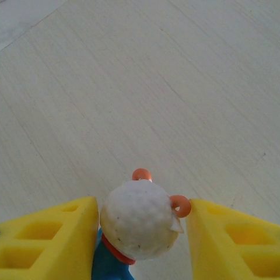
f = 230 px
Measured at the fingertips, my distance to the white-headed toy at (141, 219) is 2 cm.
